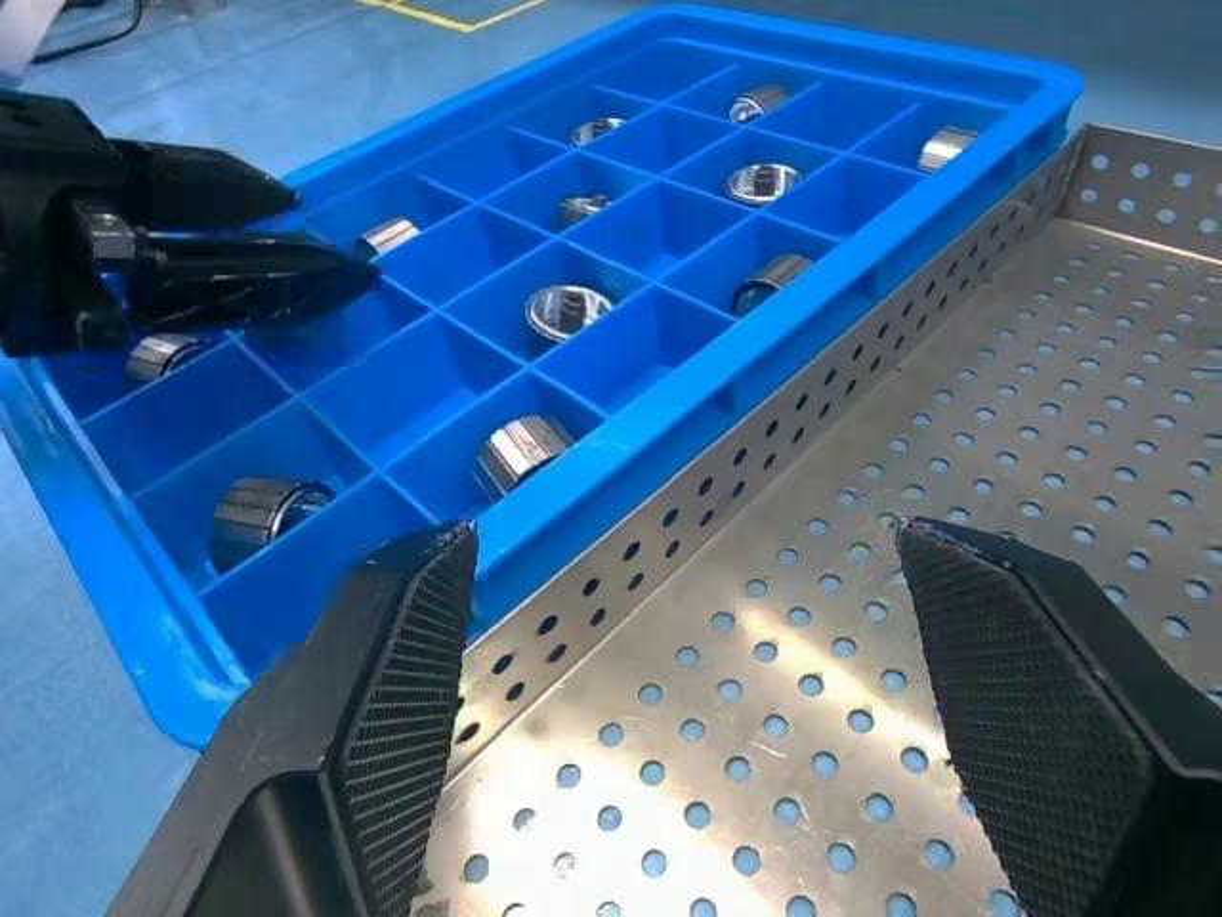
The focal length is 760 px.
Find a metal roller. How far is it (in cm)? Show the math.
Pixel: (531, 440)
Edge pixels: (477, 479), (556, 422)
Apparent size = √((556 - 477)² + (479 - 422)²) = 97 px
True size ≈ 3.4 cm
Distance from the camera = focal length × true size / apparent size = 760 × 3.4 / 97 = 26.6 cm
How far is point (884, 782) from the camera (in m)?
0.201
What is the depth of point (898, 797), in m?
0.198
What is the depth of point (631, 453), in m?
0.210
